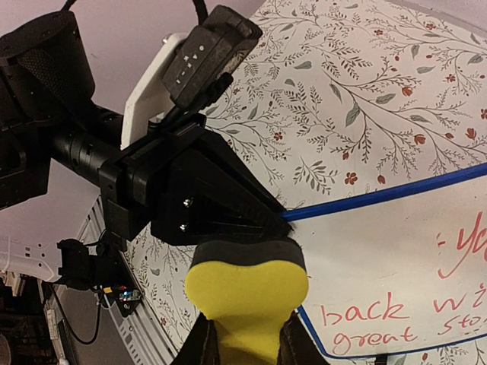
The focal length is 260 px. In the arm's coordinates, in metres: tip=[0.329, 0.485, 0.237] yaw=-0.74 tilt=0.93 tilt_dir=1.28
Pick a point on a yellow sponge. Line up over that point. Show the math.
Yellow sponge: pixel (247, 288)
Where the gripper would land: (248, 314)
Offset right in the picture ≈ 0.014 m
Offset up in the picture ≈ 0.011 m
Picture right, in the arm's axes = (cos(yaw), sin(yaw)) = (cos(-0.74), sin(-0.74)) = (0.738, -0.674)
Picture up, in the arm's axes = (-sin(yaw), cos(yaw)) = (0.674, 0.738)
Move = offset right · picture right + offset up · picture up = 0.014 · (0.738, -0.674) + 0.011 · (0.674, 0.738) = (0.018, -0.001) m
Goal = tip + move = (0.329, 0.485) + (0.018, -0.001) = (0.347, 0.484) m
Distance to move = √(0.018² + (-0.001)²) = 0.018 m
Lined up before the move (within 0.02 m)? 0.018 < 0.02, so yes
